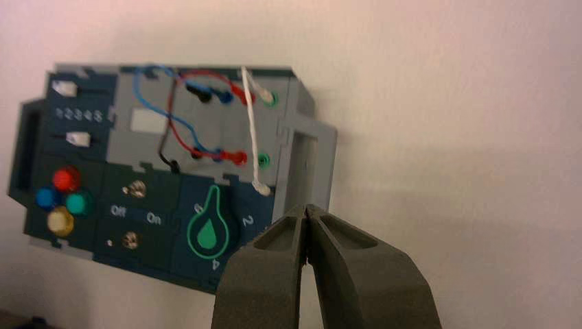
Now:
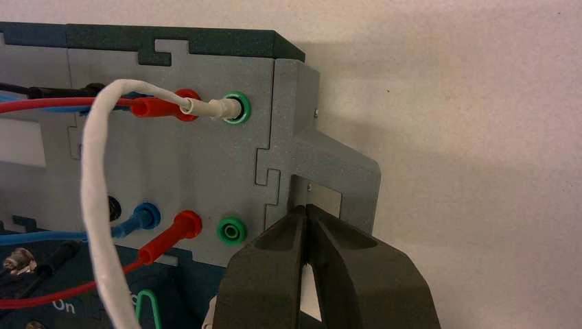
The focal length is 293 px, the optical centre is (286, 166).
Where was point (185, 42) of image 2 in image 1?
[251, 72]
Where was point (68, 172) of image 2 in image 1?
[179, 135]
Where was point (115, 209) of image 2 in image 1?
[202, 152]
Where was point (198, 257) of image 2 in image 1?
[242, 179]
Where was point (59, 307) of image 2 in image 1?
[150, 220]
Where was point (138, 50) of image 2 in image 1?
[229, 76]
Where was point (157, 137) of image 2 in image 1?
[231, 114]
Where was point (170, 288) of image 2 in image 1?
[225, 193]
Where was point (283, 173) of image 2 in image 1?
[291, 129]
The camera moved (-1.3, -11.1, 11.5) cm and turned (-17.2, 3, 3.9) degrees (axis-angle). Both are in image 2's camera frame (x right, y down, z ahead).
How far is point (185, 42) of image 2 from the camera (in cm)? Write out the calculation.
In image 1: (251, 72)
Lens distortion: small
Without the rotation = (251, 72) rotated by (17.2, -3, -3.9) degrees = (217, -37)
Shift in y = -37 - 42 = -79 px
Pixels from centre = -37 - 166 = -203 px
Depth = (focal length · move down - pixels from centre · move ahead) / shift = (293 · (-11.1) - (-203) · 11.5) / (-79) = (-3252.3 - (-2334.5)) / (-79) = -917.8 / (-79) = 11.6 cm
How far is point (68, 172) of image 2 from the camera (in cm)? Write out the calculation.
In image 1: (179, 135)
Lens distortion: small
Without the rotation = (179, 135) rotated by (17.2, -3, -3.9) degrees = (147, 47)
Shift in y = 47 - 172 = -125 px
Pixels from centre = 47 - 166 = -119 px
Depth = (focal length · move down - pixels from centre · move ahead) / shift = (293 · (-11.1) - (-119) · 11.5) / (-125) = (-3252.3 - (-1368.5)) / (-125) = -1883.8 / (-125) = 15.1 cm
